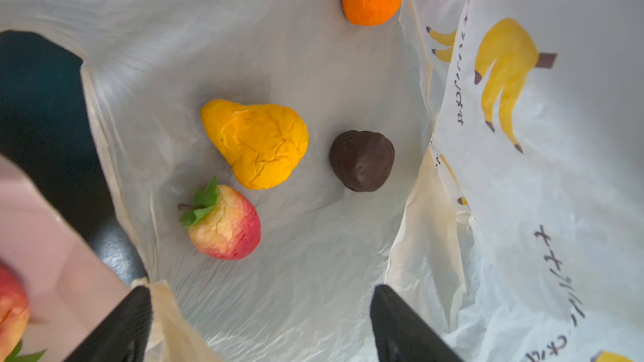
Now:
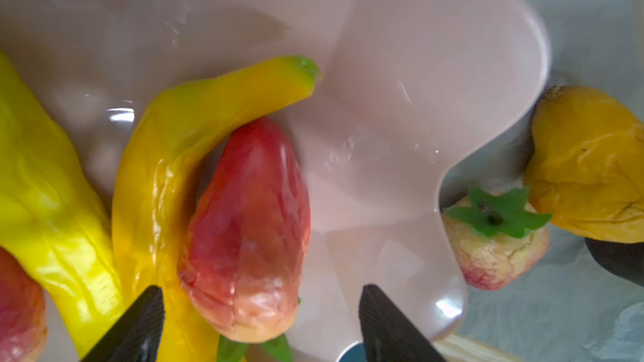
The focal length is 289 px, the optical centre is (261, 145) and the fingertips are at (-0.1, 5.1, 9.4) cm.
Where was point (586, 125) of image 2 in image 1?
[216, 125]
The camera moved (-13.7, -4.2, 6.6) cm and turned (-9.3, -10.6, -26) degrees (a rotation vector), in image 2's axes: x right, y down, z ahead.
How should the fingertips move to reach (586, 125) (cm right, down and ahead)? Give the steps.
Match in image 1: (216, 125)
Lens distortion: small
With the camera's turn undone = (216, 125) rotated by (9.3, 10.6, 26) degrees = (292, 73)
Parallax in x = 292 − 586 = -294 px
Pixels from centre = 292 − 261 = 31 px
Depth = (focal length × move right − pixels from centre × move ahead) / parallax = (289 × (-13.7) − 31 × 6.6) / (-294) = (-3959.3 − 204.6) / (-294) = -4163.9 / (-294) = 14.2 cm
Right of the camera = (x − centre x) × depth / focal length = (586 − 261) × 14.2 / 289 = 16.0 cm
Down from the camera = (y − centre y) × depth / focal length = (125 − 145) × 14.2 / 289 = -1.0 cm
Offset = (right, down, depth) − fingertips = (16.0, -1.0, 14.2) − (-0.1, 5.1, 9.4) = (16.1, -6.1, 4.8) cm
Is that point where the fingertips would close? no
